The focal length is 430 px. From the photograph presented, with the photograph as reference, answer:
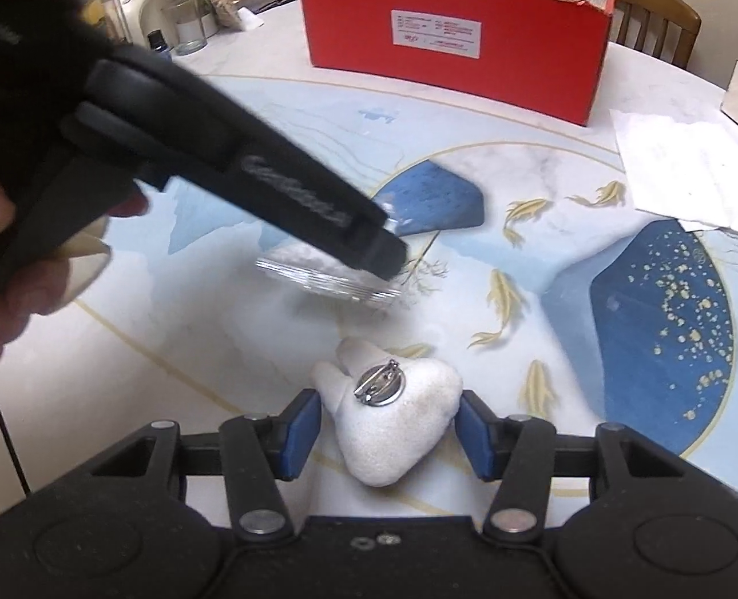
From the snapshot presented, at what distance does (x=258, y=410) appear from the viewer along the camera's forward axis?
19.2 centimetres

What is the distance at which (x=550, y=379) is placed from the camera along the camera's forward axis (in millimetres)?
187

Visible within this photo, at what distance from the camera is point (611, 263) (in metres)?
0.222

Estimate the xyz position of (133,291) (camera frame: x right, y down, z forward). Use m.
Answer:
(-0.151, -0.005, 0.243)

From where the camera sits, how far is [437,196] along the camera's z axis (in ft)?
0.868

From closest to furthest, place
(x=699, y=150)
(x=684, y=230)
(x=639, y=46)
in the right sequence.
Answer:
(x=684, y=230)
(x=699, y=150)
(x=639, y=46)

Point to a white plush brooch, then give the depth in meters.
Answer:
(393, 418), 0.129 meters

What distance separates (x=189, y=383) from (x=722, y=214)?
37.6cm

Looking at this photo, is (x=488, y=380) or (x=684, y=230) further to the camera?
(x=684, y=230)

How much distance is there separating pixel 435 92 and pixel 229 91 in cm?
21.3

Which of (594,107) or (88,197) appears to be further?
(594,107)

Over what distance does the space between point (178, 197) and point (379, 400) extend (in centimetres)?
24.3

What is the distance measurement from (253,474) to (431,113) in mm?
321

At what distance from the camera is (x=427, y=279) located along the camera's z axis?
0.745 feet

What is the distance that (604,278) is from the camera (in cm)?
21.6

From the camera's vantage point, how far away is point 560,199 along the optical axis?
255 mm

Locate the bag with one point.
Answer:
(319,270)

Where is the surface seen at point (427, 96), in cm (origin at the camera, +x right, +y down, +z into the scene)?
(5.0, -17.9, 34.2)

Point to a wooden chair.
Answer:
(662,24)

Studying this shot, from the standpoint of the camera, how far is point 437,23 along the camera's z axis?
0.295 m
